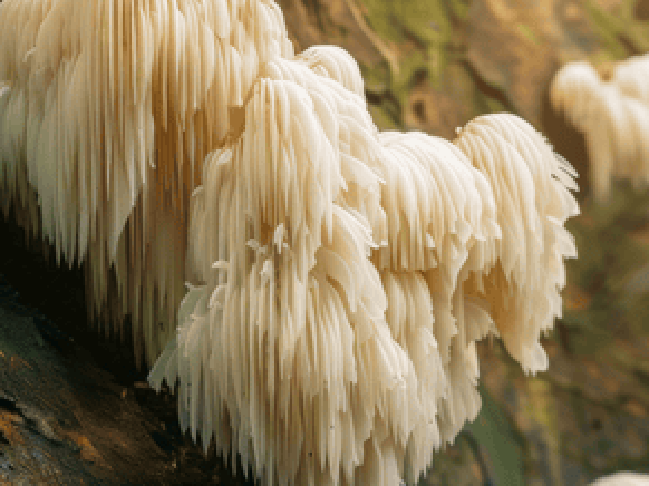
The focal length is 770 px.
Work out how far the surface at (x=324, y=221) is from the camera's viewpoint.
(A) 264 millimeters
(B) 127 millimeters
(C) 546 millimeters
A
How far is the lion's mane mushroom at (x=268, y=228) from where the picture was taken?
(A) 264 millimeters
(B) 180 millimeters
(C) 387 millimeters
A
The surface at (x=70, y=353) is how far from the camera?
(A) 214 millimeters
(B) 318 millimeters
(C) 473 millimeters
B
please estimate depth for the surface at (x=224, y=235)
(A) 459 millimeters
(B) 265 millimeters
B
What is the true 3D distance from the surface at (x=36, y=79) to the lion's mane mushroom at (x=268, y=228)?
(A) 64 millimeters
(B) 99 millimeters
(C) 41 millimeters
B
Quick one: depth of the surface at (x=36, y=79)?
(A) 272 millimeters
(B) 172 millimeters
A
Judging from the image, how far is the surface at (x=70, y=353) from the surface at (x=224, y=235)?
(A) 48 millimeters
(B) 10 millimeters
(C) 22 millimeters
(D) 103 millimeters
D
